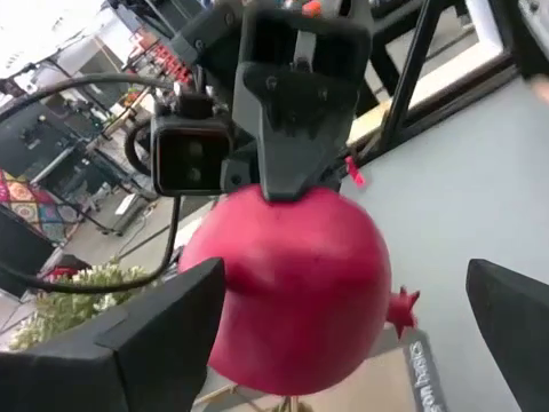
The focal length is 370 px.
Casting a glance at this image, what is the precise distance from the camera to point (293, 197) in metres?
0.130

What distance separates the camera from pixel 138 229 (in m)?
3.773

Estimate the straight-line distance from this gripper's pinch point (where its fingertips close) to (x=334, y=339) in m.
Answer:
0.023

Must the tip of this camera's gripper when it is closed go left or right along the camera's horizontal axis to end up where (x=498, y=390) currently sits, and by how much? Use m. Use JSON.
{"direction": "right", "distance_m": 0.148}

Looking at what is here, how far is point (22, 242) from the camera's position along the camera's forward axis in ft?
15.066

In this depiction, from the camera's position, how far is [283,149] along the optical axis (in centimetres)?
15.0

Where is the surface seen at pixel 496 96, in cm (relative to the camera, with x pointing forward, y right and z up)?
(48.3, 30.9, 15.2)

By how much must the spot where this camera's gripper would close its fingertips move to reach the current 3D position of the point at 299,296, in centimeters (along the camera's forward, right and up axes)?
(0.3, -1.4, -0.7)

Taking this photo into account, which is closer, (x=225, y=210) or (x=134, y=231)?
(x=225, y=210)

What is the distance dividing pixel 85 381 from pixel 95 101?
4.782m

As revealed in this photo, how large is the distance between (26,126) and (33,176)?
0.473 metres

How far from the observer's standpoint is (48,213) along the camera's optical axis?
480.3cm

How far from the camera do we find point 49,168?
386.2cm

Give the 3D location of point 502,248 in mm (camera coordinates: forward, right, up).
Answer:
(335, 221, -42)

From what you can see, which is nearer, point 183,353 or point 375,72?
point 183,353

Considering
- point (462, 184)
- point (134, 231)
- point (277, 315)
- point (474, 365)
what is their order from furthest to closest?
point (134, 231) > point (462, 184) > point (474, 365) > point (277, 315)

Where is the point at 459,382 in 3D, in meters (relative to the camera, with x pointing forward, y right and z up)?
(0.285, 0.151, -0.144)

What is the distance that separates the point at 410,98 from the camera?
1.681 feet

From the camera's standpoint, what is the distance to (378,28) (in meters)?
0.795

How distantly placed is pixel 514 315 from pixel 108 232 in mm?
4584

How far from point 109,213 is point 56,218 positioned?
2.919 ft

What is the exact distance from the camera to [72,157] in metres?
4.092

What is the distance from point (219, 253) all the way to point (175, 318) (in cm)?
4.2

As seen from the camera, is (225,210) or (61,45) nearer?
(225,210)

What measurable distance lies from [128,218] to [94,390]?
4347 millimetres

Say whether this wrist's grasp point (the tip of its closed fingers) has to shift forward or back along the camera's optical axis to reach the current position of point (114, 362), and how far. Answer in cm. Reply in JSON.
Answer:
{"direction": "back", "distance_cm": 4.8}

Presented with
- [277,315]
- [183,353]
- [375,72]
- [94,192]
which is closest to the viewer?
[183,353]
